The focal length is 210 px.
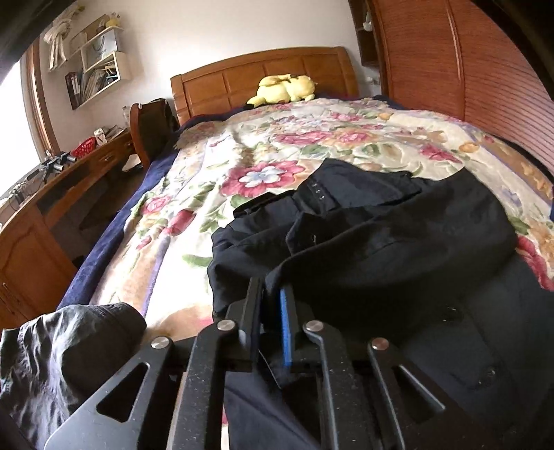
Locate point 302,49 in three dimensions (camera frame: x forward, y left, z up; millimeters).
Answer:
(1230, -242, 1463)

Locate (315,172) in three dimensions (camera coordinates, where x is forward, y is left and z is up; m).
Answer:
(0.416, -0.089, 0.122)

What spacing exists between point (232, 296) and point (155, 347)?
0.370 feet

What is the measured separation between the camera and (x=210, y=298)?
262 mm

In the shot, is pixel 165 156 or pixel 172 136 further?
pixel 172 136

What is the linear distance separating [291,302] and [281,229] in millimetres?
155

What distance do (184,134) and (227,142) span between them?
551 mm

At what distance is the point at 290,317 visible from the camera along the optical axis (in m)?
0.083

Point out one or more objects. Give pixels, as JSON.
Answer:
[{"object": "dark grey cloth", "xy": [62, 353]}, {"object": "coat", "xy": [381, 242]}]

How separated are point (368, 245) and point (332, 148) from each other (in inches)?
19.84

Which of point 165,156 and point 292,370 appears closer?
point 292,370

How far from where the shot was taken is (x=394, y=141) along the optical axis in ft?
1.859

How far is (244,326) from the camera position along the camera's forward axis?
8.0 centimetres

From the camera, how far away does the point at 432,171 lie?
1.315ft

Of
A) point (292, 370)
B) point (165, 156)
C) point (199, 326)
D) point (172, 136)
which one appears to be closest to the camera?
point (292, 370)

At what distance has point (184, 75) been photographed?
48.70 inches

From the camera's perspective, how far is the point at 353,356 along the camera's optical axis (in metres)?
0.063

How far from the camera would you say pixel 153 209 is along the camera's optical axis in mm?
524
